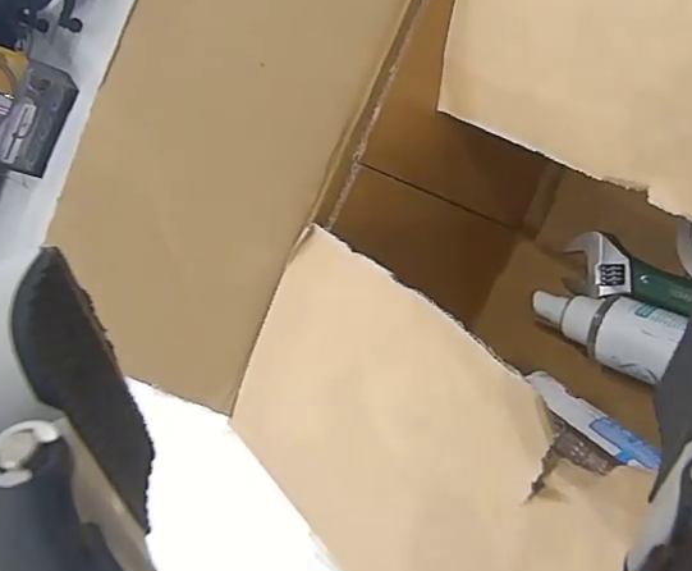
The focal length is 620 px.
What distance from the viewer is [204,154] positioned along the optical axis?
1.033 ft

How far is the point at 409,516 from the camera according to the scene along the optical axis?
9.45 inches

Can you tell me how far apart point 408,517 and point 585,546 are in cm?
7.1

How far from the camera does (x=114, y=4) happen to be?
258.5 cm

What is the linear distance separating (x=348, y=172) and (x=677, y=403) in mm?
237

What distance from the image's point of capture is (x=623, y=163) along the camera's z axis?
0.233 meters

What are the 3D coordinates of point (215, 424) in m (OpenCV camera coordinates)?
(-0.128, 0.137, 0.615)

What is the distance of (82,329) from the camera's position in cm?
10.6

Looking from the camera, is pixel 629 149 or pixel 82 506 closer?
pixel 82 506

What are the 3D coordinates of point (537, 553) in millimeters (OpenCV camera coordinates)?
(65, 90, 203)

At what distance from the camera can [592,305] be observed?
13.64 inches

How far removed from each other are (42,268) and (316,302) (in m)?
0.200

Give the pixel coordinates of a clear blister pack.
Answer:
(619, 441)

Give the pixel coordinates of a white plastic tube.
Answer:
[615, 327]

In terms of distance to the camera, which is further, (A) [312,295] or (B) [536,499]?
(A) [312,295]

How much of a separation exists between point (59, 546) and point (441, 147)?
301 millimetres

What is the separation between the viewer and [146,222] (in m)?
0.323

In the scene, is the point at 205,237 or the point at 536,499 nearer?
the point at 536,499

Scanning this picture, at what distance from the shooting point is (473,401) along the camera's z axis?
225mm
